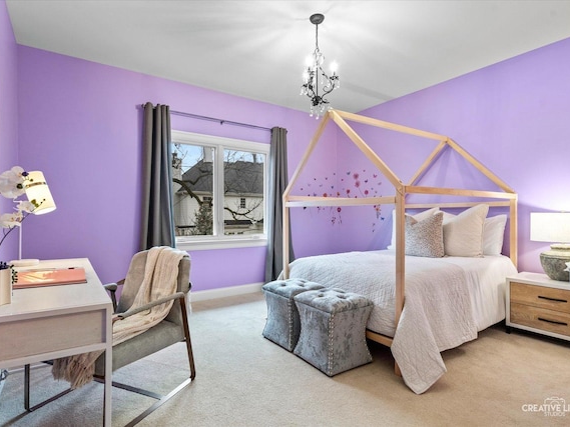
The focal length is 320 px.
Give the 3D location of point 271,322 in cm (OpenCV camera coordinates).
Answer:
(-11, 91, 269)

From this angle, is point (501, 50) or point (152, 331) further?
point (501, 50)

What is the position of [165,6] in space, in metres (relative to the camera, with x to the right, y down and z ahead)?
(-0.89, -1.54, 2.37)

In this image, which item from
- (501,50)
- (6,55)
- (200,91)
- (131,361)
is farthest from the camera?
(200,91)

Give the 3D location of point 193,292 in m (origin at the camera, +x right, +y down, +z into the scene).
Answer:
(-1.10, 0.95, 3.84)

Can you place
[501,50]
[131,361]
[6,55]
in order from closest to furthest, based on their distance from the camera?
1. [131,361]
2. [6,55]
3. [501,50]

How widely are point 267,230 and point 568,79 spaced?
346cm

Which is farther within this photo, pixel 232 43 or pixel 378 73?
pixel 378 73

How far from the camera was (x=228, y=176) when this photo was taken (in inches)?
167

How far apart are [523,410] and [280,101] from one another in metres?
3.96

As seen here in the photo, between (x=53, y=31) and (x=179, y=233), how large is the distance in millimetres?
2252

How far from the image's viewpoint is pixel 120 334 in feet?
5.41

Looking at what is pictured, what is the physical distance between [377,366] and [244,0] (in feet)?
9.13

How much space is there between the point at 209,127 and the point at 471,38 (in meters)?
2.85

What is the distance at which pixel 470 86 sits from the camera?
360 centimetres

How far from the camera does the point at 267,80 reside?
3.72m

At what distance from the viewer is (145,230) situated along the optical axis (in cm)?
338

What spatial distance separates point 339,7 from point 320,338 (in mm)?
2399

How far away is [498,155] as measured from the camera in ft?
11.2

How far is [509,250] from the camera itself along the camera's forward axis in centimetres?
329

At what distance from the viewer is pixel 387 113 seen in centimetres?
449

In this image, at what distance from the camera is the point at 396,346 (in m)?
2.06

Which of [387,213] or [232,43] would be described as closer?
[232,43]
